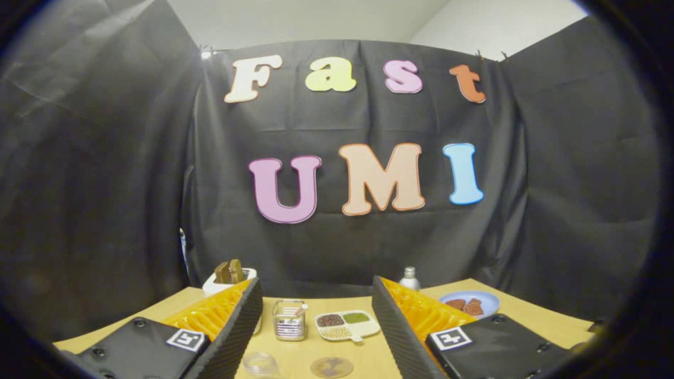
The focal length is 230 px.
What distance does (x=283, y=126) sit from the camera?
35.78 inches

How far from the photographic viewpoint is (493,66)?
1.081 metres

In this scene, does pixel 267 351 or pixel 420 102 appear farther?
pixel 420 102

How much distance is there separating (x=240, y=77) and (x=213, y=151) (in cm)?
44.9

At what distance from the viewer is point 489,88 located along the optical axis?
1.057 metres

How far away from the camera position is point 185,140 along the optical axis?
816 millimetres

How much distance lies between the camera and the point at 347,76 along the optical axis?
975 millimetres

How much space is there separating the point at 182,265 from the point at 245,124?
71.1 cm

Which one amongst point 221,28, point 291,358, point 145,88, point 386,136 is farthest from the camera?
point 221,28

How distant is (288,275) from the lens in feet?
2.759

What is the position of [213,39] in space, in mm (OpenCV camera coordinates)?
(-781, -1120, 1050)

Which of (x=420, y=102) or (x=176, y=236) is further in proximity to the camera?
(x=420, y=102)

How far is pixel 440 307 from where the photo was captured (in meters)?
0.091

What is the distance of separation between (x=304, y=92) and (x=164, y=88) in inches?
23.91

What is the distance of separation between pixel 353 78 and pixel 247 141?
0.578m

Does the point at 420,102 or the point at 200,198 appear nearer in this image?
the point at 200,198

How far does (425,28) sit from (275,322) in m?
2.466

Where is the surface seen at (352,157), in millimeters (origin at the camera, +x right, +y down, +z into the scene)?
(61, -144, 908)

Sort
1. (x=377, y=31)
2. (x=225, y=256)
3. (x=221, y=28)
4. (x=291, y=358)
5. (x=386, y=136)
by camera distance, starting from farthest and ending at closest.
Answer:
(x=377, y=31), (x=221, y=28), (x=386, y=136), (x=225, y=256), (x=291, y=358)

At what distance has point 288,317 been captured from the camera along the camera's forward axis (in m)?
0.449

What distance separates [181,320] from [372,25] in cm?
212.1

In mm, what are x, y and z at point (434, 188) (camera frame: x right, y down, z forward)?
(407, -3, 919)

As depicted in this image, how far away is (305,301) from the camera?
681 mm
